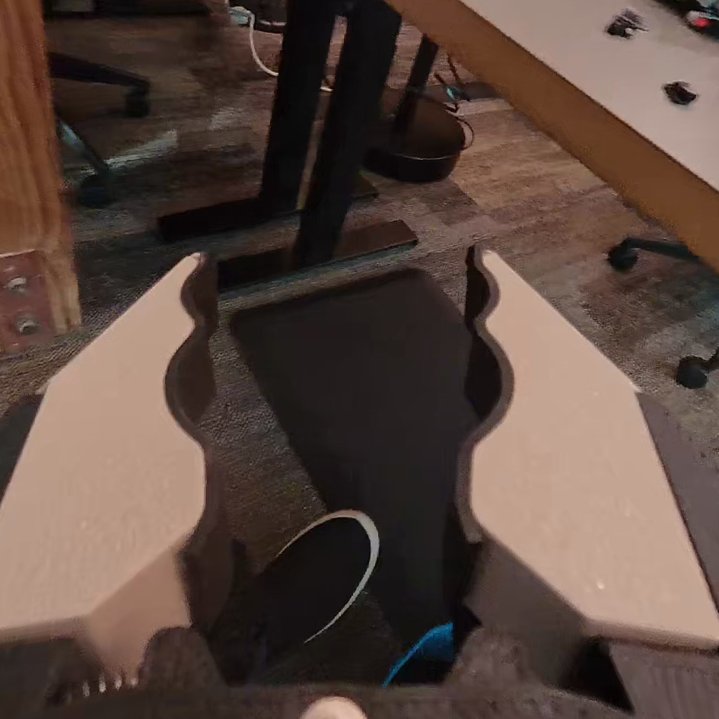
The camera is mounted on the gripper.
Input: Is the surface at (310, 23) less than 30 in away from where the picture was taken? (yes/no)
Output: No.
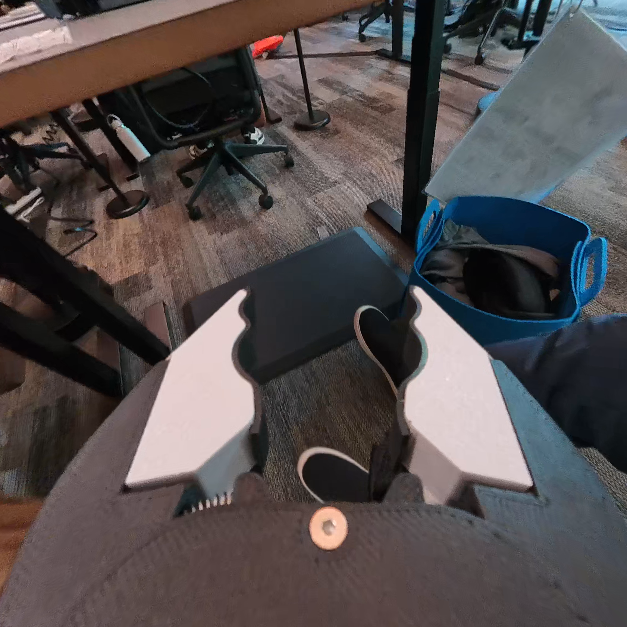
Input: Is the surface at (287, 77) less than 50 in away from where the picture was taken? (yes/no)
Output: No.
